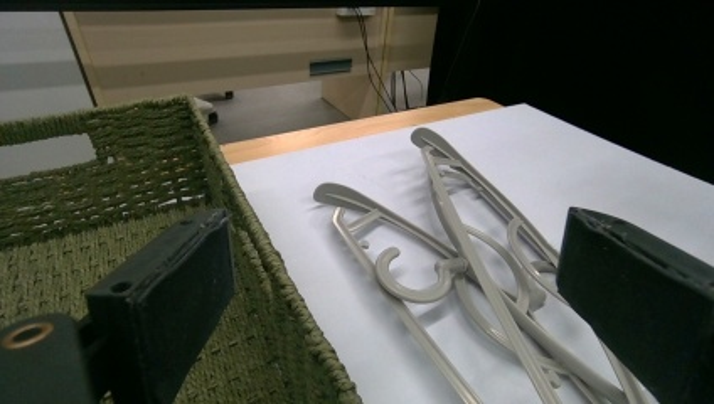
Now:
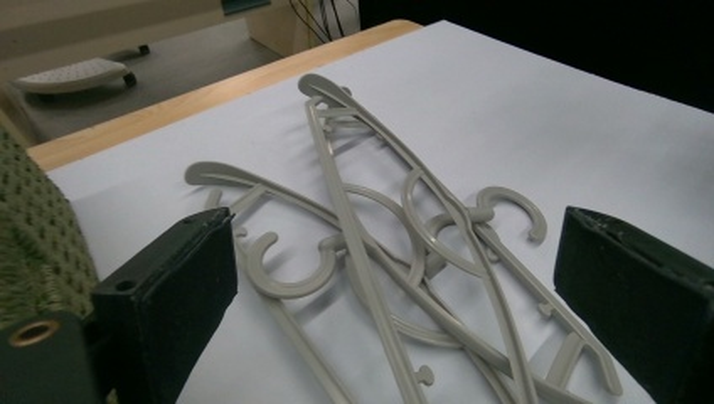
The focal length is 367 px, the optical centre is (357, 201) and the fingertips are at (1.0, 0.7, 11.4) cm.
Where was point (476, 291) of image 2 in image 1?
[575, 331]
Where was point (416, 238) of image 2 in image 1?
[521, 276]
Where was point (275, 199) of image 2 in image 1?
[386, 225]
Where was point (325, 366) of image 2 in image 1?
[447, 363]
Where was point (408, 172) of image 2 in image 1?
[504, 221]
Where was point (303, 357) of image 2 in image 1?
[428, 352]
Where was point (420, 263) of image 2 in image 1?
[525, 297]
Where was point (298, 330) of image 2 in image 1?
[422, 330]
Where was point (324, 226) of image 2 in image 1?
[430, 252]
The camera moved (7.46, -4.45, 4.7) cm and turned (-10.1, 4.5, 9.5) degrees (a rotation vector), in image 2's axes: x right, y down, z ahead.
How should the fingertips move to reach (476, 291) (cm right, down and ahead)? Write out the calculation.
Same point in image 1: (575, 331)
Lens distortion: small
Corrected for the turn = (575, 331) rotated by (10.1, -4.5, -9.5) degrees = (543, 226)
Shift in x = 543 − 476 = 67 px
Pixels from centre = 543 − 357 = 186 px
Depth = (focal length × move right − pixels from centre × move ahead) ÷ shift = (367 × 7.46 − 186 × 4.7) ÷ 67 = (2737.82 − 874.2) ÷ 67 = 1863.62 ÷ 67 = 27.8 cm
Right of the camera = (x − centre x) × depth ÷ focal length = (476 − 357) × 27.8 ÷ 367 = 9.0 cm
Down from the camera = (y − centre y) × depth ÷ focal length = (291 − 201) × 27.8 ÷ 367 = 6.8 cm
From the fingertips = (right, down, depth) − fingertips = (9.0, 6.8, 27.8) − (1.0, 0.7, 11.4) = (8.0, 6.1, 16.4) cm
Between the fingers? no
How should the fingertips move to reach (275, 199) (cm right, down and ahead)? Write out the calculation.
Same point in image 1: (386, 225)
Lens distortion: small
Corrected for the turn = (386, 225) rotated by (10.1, -4.5, -9.5) degrees = (355, 158)
Shift in x = 355 − 275 = 80 px
Pixels from centre = 355 − 357 = -2 px
Depth = (focal length × move right − pixels from centre × move ahead) ÷ shift = (367 × 7.46 − (-2) × 4.7) ÷ 80 = (2737.82 − (-9.4)) ÷ 80 = 2747.22 ÷ 80 = 34.3 cm
Right of the camera = (x − centre x) × depth ÷ focal length = (275 − 357) × 34.3 ÷ 367 = -7.7 cm
Down from the camera = (y − centre y) × depth ÷ focal length = (199 − 201) × 34.3 ÷ 367 = -0.2 cm
From the fingertips = (right, down, depth) − fingertips = (-7.7, -0.2, 34.3) − (1.0, 0.7, 11.4) = (-8.7, -0.9, 22.9) cm
Between the fingers? no
